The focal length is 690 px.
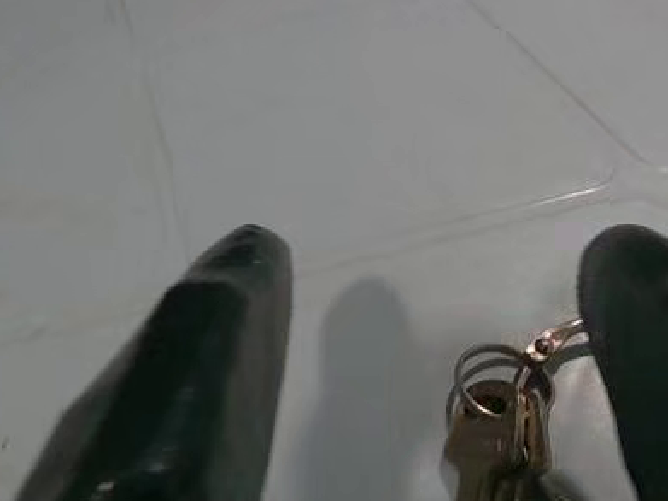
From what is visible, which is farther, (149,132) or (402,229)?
(149,132)

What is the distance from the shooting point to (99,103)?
213 mm

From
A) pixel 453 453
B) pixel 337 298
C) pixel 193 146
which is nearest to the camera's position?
pixel 453 453

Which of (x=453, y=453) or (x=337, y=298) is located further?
(x=337, y=298)

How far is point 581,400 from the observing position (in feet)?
0.404

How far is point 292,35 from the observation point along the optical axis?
22.4cm

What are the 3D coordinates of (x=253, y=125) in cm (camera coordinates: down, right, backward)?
(-3.5, -2.3, -19.5)

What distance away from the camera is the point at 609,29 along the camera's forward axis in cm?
20.1

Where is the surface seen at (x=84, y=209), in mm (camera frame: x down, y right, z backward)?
(-11, -64, -182)

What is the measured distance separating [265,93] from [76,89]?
0.062 metres

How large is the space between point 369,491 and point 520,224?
2.71 inches

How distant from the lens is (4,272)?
0.171 meters

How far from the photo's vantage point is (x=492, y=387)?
12.7 centimetres

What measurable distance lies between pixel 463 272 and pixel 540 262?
17 millimetres

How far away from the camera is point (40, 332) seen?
0.157 meters

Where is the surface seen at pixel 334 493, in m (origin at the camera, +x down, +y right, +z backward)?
(0.042, 0.000, -0.122)

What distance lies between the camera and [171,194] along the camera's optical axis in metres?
0.181

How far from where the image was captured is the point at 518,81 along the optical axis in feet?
0.624

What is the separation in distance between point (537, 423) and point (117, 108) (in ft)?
0.501

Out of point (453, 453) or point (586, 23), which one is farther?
point (586, 23)

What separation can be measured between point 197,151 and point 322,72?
0.150 ft

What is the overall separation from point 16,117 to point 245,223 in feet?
0.306

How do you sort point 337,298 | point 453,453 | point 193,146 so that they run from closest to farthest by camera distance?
point 453,453, point 337,298, point 193,146
